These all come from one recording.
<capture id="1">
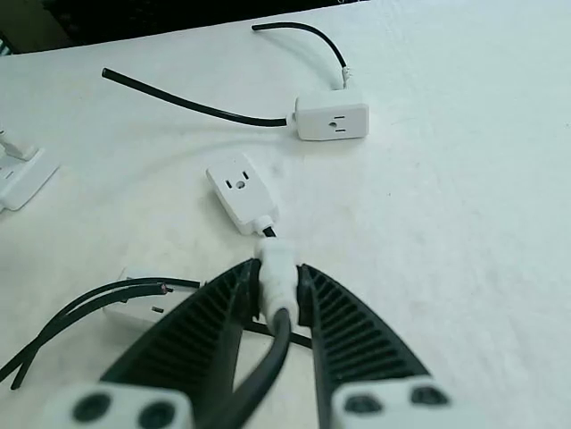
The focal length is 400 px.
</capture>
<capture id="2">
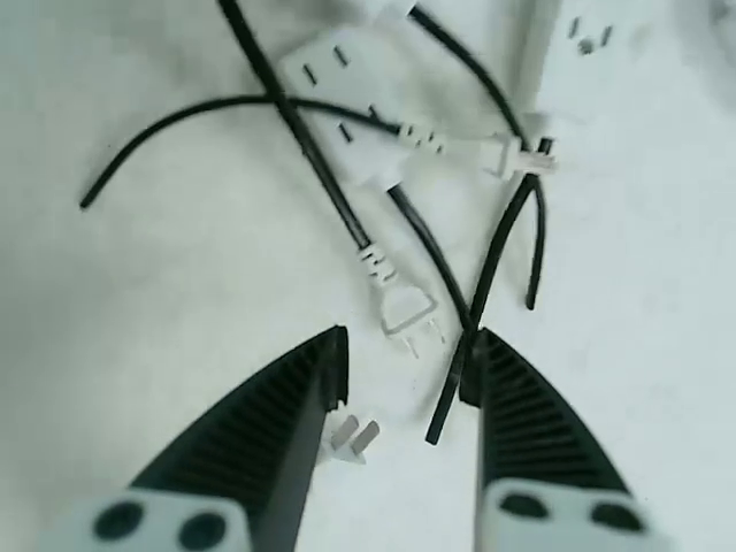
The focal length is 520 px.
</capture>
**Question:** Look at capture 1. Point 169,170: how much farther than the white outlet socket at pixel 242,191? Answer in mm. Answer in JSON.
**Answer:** {"answer_mm": 44}

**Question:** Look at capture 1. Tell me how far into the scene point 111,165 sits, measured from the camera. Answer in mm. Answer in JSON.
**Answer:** {"answer_mm": 304}

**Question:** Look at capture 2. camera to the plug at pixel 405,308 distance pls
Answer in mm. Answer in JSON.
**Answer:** {"answer_mm": 213}

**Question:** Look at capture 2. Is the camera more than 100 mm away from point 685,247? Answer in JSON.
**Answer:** {"answer": true}

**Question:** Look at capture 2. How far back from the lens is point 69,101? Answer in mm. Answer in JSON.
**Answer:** {"answer_mm": 180}

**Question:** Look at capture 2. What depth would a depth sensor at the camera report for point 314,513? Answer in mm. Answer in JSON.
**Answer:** {"answer_mm": 228}

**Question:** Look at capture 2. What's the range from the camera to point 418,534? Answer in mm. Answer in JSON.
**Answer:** {"answer_mm": 237}

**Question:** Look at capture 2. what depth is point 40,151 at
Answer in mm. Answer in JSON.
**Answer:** {"answer_mm": 182}

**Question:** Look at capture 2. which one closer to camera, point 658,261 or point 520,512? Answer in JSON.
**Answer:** {"answer": "point 520,512"}

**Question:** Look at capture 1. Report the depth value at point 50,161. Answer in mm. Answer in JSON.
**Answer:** {"answer_mm": 302}

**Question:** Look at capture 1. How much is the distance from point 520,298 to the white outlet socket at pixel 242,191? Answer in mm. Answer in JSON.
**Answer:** {"answer_mm": 168}

